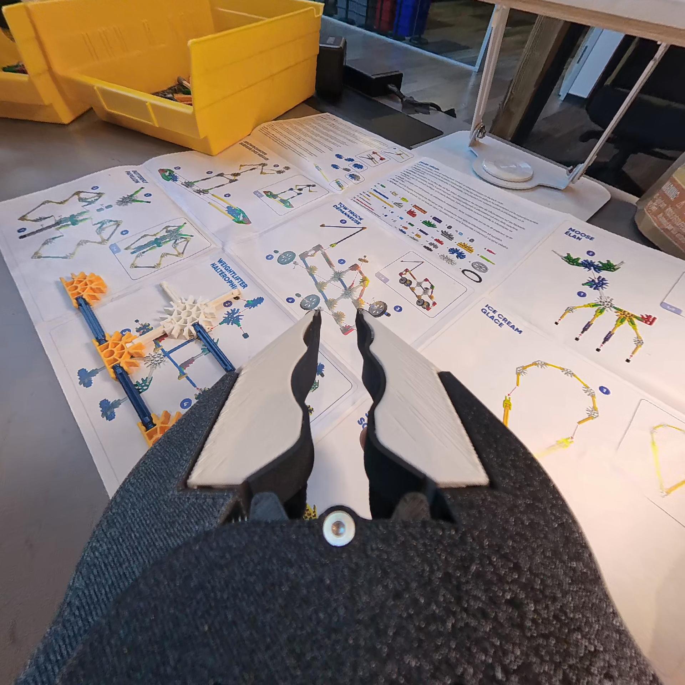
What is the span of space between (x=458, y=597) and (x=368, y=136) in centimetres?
48.9

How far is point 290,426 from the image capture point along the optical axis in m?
0.076

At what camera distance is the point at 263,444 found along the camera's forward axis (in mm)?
71

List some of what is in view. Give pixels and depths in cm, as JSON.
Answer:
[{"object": "instruction sheet", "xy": [482, 370], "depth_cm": 20.4}]

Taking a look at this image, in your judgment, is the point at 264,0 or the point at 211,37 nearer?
the point at 211,37

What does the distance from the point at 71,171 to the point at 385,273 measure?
1.192ft

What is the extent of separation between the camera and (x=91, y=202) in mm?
285

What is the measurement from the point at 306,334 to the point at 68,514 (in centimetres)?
15.6

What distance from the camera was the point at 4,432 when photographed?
0.539 feet

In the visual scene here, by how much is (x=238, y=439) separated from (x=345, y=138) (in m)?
0.445

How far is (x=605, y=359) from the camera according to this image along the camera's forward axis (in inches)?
8.34

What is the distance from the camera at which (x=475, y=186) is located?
33.5cm

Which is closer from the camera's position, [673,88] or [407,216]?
[407,216]

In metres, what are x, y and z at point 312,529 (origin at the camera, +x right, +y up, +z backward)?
(-0.005, -0.033, -0.051)

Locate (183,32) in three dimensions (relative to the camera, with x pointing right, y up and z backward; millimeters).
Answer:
(-243, 472, -438)

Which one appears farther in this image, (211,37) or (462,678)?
(211,37)

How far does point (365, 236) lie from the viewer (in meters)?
0.283

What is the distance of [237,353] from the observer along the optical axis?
0.203 metres
